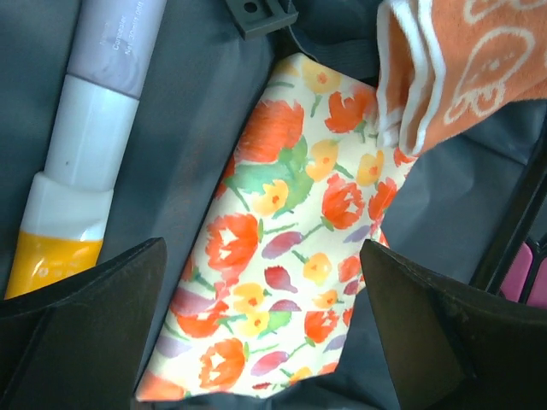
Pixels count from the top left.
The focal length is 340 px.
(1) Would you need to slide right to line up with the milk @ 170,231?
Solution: not in frame
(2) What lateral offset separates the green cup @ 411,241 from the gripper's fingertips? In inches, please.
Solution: not in view
